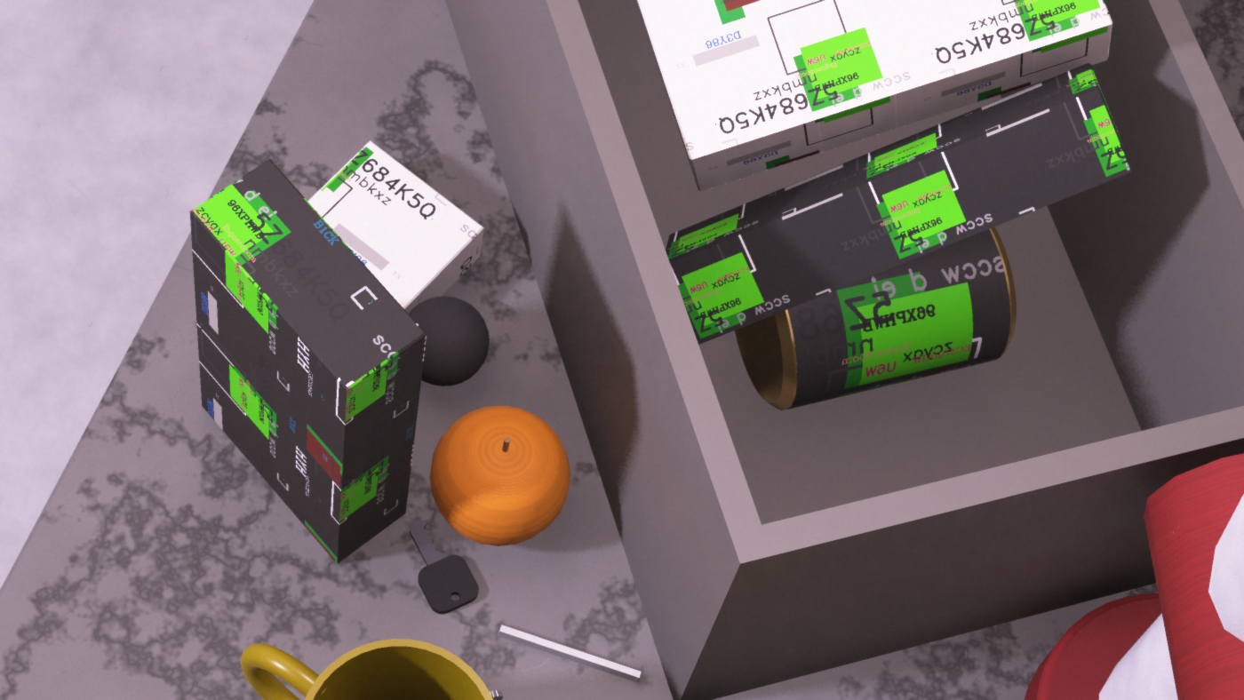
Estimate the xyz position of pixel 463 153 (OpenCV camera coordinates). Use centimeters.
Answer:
(-7.4, -9.2, 120.3)

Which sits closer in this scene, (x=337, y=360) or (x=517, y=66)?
(x=337, y=360)

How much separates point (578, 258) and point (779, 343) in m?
0.10

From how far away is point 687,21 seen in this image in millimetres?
1058

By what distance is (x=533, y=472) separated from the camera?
1.08m

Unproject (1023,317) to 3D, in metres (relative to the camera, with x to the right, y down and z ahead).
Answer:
(0.186, -0.015, 1.197)

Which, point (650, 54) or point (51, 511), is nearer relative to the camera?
point (51, 511)

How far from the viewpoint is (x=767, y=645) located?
105.0 cm

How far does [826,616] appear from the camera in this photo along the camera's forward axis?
1.04m

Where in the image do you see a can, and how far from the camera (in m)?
(888, 327), 1.112 m

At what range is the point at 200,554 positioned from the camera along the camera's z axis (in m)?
1.10

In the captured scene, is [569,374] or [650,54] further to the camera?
[650,54]

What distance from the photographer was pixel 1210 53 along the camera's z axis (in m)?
1.28

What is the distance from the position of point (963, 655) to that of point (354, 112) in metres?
0.38

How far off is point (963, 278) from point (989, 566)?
0.14 metres

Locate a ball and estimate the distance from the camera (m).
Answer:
(450, 339), 1.117 m

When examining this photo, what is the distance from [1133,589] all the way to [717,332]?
0.23m

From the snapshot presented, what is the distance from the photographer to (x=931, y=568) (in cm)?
102.3

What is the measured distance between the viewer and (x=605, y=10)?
48.97 inches
